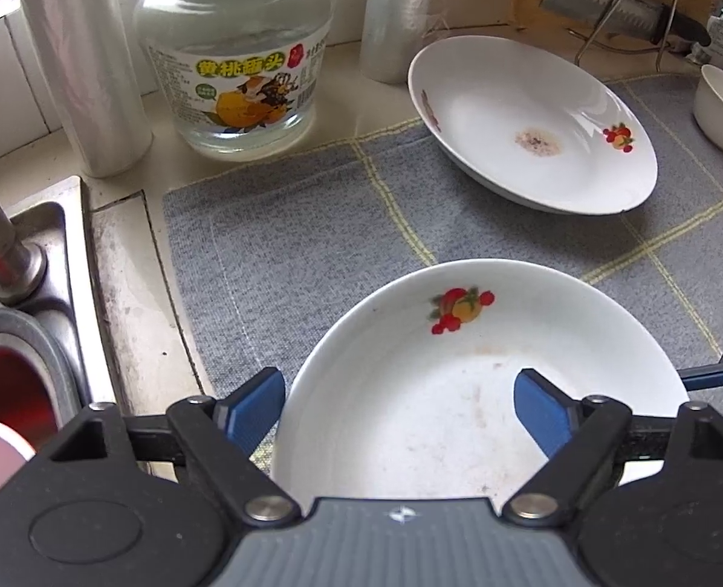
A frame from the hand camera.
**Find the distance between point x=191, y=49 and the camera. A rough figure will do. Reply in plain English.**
The camera sees point x=191, y=49 at a depth of 0.19 m.

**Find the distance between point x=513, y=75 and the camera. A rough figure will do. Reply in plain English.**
The camera sees point x=513, y=75 at a depth of 0.31 m.

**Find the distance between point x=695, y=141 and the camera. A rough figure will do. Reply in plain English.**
The camera sees point x=695, y=141 at a depth of 0.33 m.

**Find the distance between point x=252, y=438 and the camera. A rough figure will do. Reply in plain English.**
The camera sees point x=252, y=438 at a depth of 0.11 m.

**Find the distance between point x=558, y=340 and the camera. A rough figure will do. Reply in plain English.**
The camera sees point x=558, y=340 at a depth of 0.18 m.

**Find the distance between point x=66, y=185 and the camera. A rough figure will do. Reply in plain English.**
The camera sees point x=66, y=185 at a depth of 0.24 m.

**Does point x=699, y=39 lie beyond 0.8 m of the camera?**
No.

